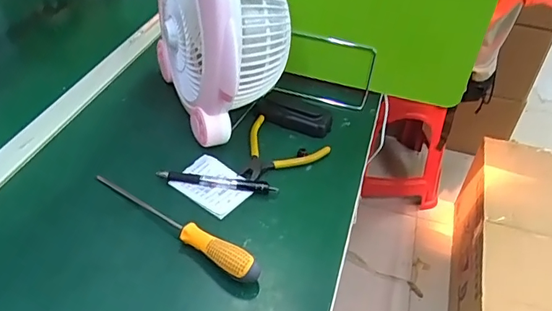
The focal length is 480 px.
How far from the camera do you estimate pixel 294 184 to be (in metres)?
0.583

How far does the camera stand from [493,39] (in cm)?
106.7

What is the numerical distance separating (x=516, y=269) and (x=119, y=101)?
0.865 metres

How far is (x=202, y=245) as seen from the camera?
49.1cm

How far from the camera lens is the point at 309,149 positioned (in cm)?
64.9

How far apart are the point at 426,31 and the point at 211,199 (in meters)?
0.344

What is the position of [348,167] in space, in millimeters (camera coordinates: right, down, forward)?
(93, 16, 622)

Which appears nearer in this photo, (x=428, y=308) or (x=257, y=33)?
(x=257, y=33)

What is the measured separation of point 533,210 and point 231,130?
0.830 m

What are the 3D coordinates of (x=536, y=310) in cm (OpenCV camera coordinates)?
(51.3, 30.6, 95.0)

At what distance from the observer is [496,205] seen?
3.611ft

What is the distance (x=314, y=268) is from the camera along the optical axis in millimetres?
513

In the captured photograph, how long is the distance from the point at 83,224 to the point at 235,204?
0.171 m

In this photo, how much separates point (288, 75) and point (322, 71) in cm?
5.9

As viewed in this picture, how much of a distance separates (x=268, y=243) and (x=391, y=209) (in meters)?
0.997

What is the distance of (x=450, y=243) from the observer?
1.371 metres

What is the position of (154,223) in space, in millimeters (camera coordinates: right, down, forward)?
(-134, 75, 531)

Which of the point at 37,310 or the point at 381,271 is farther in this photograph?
the point at 381,271

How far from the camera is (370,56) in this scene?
71.0 cm

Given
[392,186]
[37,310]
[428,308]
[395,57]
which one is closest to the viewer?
[37,310]

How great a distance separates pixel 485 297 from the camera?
0.969 metres

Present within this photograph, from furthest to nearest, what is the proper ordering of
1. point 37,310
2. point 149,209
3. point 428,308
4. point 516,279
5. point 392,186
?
point 392,186
point 428,308
point 516,279
point 149,209
point 37,310
